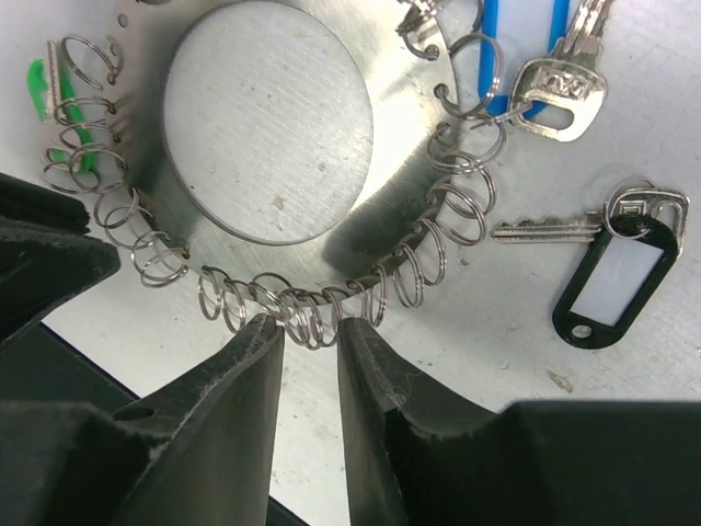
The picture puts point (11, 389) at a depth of 29.5 centimeters.
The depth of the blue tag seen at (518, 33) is 13.6 centimeters.
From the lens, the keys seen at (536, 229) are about 15.6 centimeters away.
